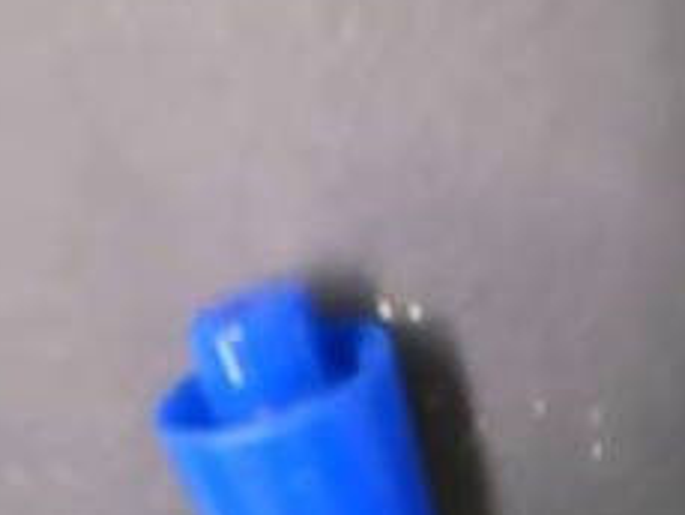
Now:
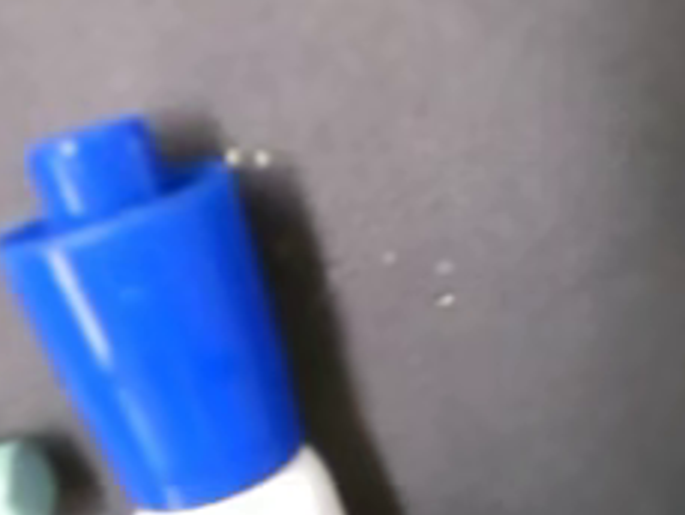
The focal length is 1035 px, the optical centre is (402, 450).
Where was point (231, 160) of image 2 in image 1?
[385, 315]
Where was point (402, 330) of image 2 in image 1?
[547, 477]
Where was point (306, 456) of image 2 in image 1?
out of view
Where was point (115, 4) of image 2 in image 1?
[275, 167]
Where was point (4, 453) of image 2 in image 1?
out of view
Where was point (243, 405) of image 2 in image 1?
out of view
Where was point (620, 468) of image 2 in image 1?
out of view
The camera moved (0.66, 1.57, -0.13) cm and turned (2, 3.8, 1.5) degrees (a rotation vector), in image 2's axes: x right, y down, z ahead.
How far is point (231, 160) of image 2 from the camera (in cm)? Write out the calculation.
Same point in image 1: (385, 315)
Lens distortion: small
Corrected for the turn = (385, 315) rotated by (-2, -3.8, -1.5) degrees = (313, 353)
Shift in y = 353 − 160 = 193 px
Pixels from centre = 353 − 450 = -97 px
Depth = (focal length × move down − pixels from centre × move ahead) ÷ shift = (1035 × 1.57 − (-97) × (-0.13)) ÷ 193 = (1624.95 − 12.61) ÷ 193 = 1612.34 ÷ 193 = 8.4 cm
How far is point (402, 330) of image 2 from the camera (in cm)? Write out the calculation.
Same point in image 1: (547, 477)
Lens distortion: small
Corrected for the turn = (547, 477) rotated by (-2, -3.8, -1.5) degrees = (479, 510)
Shift in y = 510 − 330 = 180 px
Pixels from centre = 510 − 450 = 60 px
Depth = (focal length × move down − pixels from centre × move ahead) ÷ shift = (1035 × 1.57 − 60 × (-0.13)) ÷ 180 = (1624.95 − (-7.8)) ÷ 180 = 1632.75 ÷ 180 = 9.1 cm
